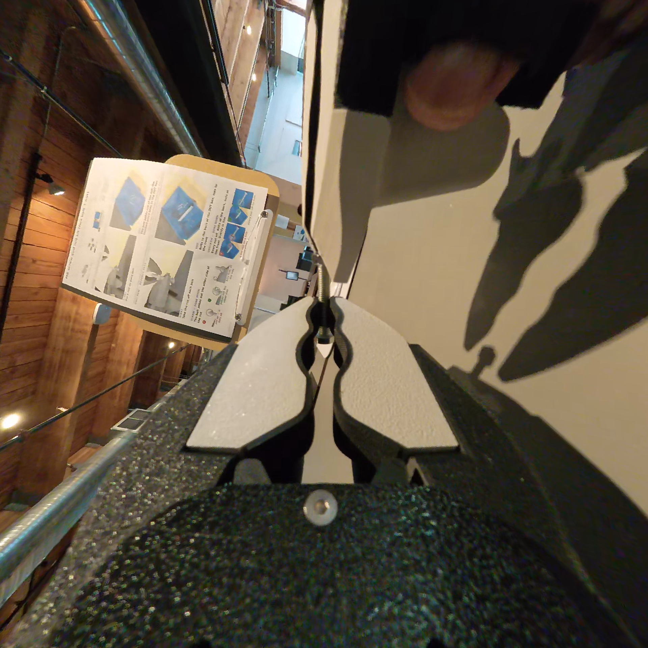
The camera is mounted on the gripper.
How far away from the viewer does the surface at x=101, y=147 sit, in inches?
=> 110.9
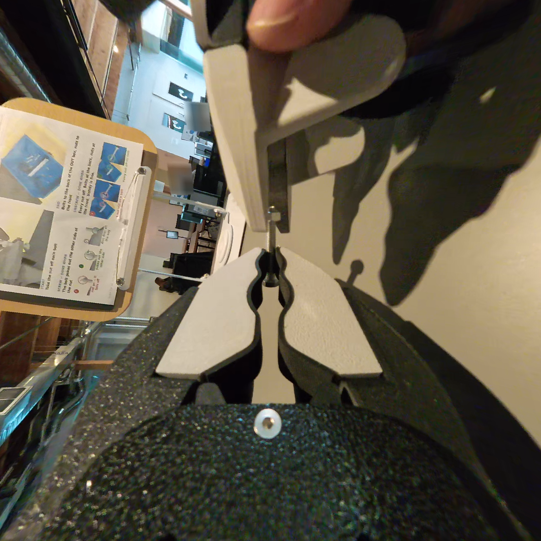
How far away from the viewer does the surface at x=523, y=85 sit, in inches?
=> 3.4
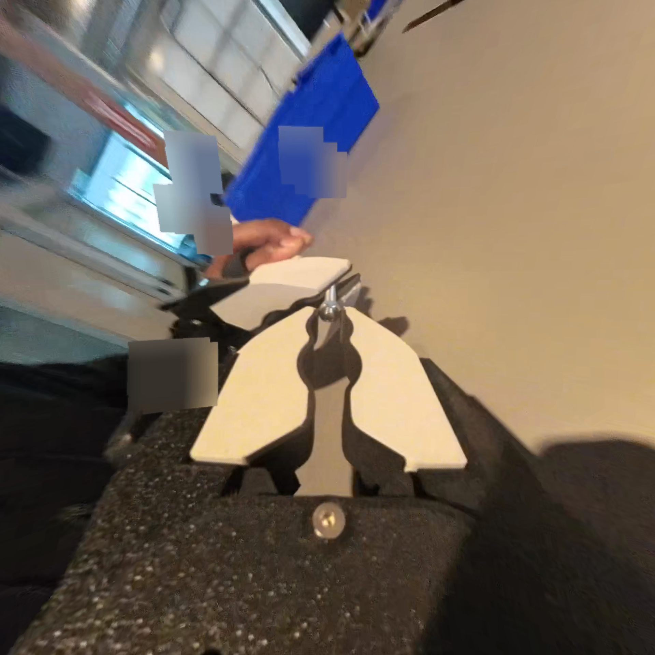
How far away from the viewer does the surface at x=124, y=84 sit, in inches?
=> 168.8
